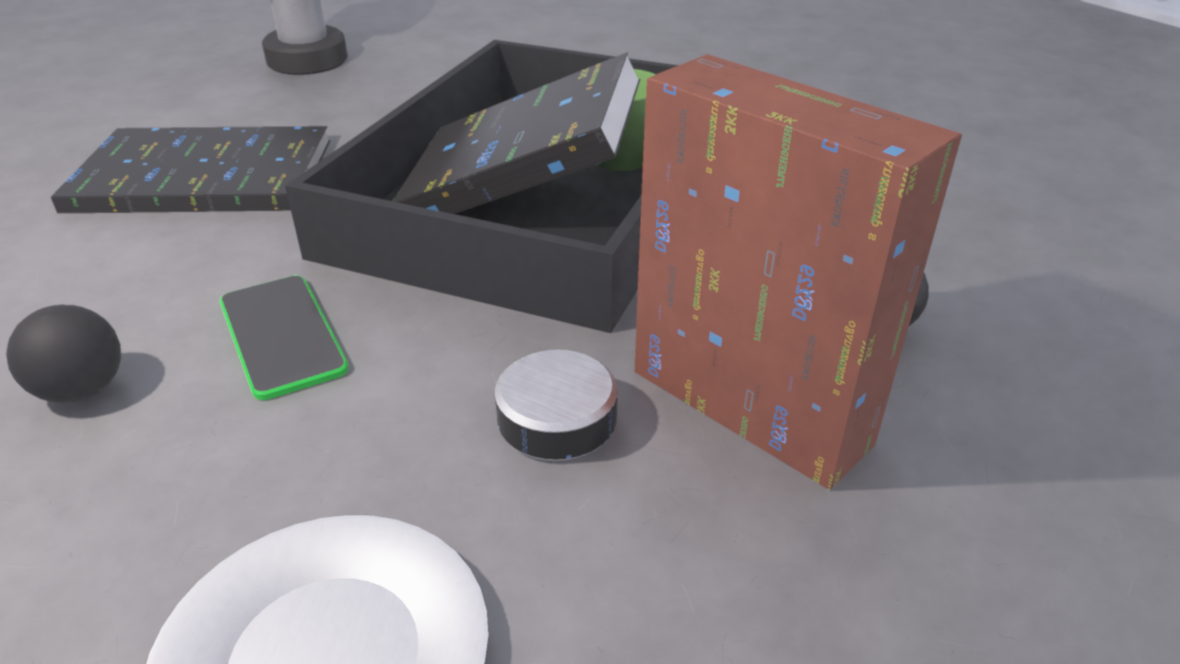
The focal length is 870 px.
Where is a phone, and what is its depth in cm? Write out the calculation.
Location: (282, 337)
Opposite edges: (237, 351), (325, 320)
Span in the image = sqrt((325 - 237)^2 + (351 - 320)^2) = 93 px
True span ≈ 7.1 cm
Distance from the camera = focal length * true span / span in the image = 870 * 7.1 / 93 = 66.4 cm
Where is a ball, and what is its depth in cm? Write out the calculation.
Location: (64, 353)
Opposite edges: (63, 304), (63, 402)
Span in the image = 402 - 304 = 98 px
True span ≈ 6.8 cm
Distance from the camera = focal length * true span / span in the image = 870 * 6.8 / 98 = 60.4 cm
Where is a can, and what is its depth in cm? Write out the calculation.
Location: (556, 405)
Opposite edges: (496, 404), (617, 404)
Span in the image = 617 - 496 = 121 px
True span ≈ 8.1 cm
Distance from the camera = focal length * true span / span in the image = 870 * 8.1 / 121 = 58.2 cm
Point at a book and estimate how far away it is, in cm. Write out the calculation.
Location: (525, 140)
Opposite edges: (395, 195), (633, 99)
Span in the image = sqrt((633 - 395)^2 + (195 - 99)^2) = 257 px
True span ≈ 24.0 cm
Distance from the camera = focal length * true span / span in the image = 870 * 24.0 / 257 = 81.2 cm
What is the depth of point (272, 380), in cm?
64.4
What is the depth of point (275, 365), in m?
0.657
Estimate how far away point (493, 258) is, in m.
0.704
